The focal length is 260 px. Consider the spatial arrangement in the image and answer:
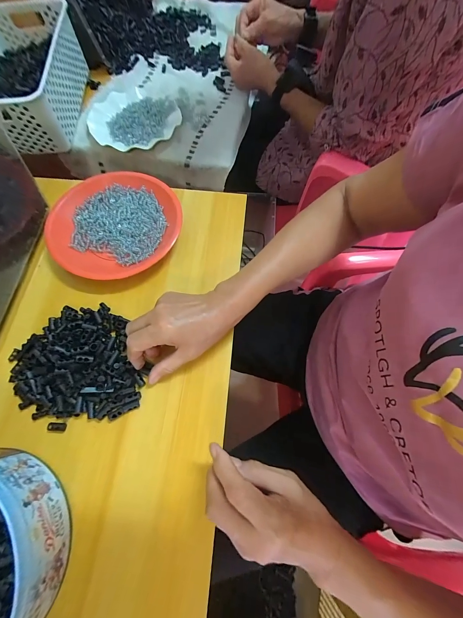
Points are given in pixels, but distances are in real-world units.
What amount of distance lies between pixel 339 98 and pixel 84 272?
485mm

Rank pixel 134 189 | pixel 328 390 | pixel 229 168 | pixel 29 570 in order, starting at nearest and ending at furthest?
1. pixel 29 570
2. pixel 328 390
3. pixel 134 189
4. pixel 229 168

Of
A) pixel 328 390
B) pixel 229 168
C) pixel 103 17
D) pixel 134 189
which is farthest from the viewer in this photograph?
pixel 103 17

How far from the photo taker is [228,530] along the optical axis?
218 millimetres

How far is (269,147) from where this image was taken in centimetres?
64.4

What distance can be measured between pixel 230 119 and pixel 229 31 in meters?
0.363

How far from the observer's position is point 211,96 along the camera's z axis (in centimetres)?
59.8

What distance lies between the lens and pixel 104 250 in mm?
396

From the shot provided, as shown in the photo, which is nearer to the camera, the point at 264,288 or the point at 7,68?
the point at 264,288

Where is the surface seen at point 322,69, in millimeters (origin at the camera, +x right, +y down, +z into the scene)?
(177, -464, 508)

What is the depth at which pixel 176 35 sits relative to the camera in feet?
2.213

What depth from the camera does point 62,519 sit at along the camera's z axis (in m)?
0.262

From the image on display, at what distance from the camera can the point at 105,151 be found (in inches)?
20.47

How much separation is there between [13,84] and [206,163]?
1.334 ft

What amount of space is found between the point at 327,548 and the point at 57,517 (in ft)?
0.848

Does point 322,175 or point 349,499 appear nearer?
point 349,499

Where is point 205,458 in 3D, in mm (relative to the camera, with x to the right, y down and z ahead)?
(-32, 181, 316)

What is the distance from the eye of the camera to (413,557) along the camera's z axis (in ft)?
1.042

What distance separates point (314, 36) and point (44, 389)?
33.95 inches

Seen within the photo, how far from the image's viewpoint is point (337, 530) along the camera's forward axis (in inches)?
9.73

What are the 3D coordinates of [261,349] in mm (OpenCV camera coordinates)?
(53, 70, 459)

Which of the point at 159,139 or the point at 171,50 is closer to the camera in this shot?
the point at 159,139

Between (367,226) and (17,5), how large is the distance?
0.832 metres
